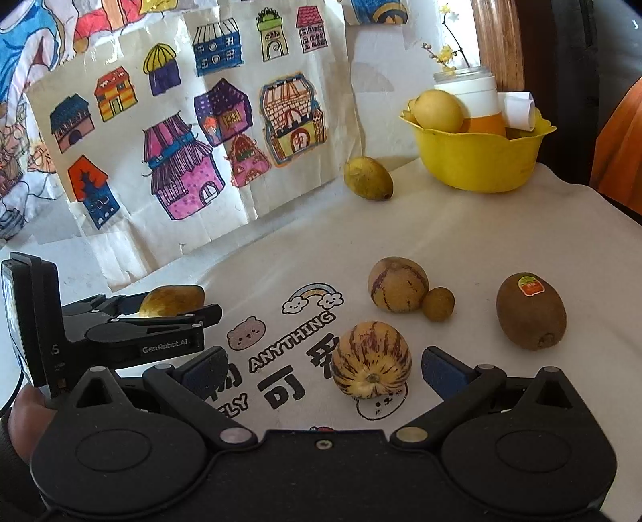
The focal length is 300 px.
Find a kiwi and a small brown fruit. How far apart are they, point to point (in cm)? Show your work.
Kiwi: pixel (531, 314), depth ≈ 17.3 cm
Small brown fruit: pixel (397, 283), depth ≈ 23.2 cm
Difference in the image plane ≈ 9.0 cm
Depth difference = 23.2 - 17.3 = 5.9 cm
Straight-line distance = sqrt(difference in the image plane^2 + depth difference^2) = sqrt(9.0^2 + 5.9^2) = 10.8 cm
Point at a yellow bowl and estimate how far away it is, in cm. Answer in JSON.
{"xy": [476, 162], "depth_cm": 30.1}
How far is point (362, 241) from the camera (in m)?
0.337
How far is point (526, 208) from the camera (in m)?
0.313
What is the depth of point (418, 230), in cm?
32.8
